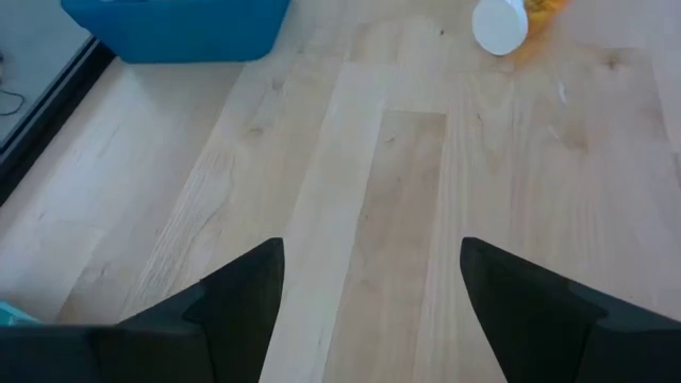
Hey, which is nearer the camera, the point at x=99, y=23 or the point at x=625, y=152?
The point at x=625, y=152.
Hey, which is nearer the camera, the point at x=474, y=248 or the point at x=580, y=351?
The point at x=580, y=351.
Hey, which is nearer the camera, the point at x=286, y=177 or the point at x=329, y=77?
The point at x=286, y=177.
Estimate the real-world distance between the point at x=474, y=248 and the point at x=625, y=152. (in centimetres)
About 19.4 cm.
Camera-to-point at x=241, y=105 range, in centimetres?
About 29.6 cm.
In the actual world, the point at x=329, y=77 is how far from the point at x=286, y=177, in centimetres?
About 10.2 cm.
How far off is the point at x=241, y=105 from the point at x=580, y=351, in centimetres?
About 28.9 cm.
